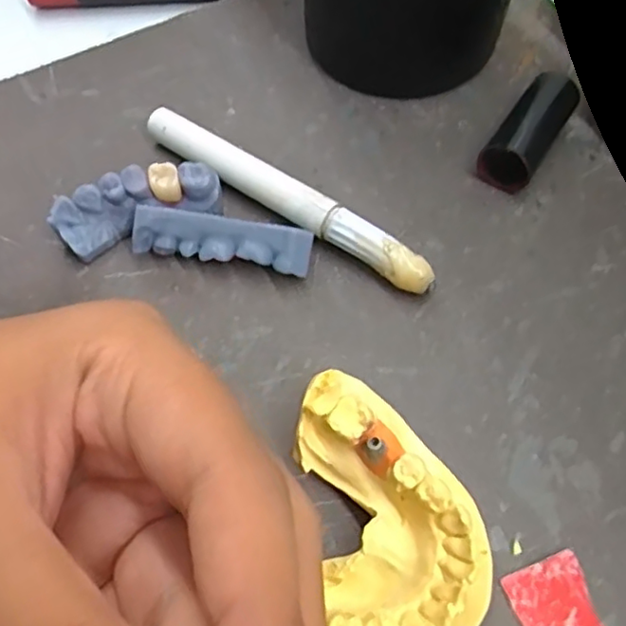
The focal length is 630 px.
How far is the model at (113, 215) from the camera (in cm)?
19.2
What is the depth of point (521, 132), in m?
0.197
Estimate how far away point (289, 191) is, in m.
0.191
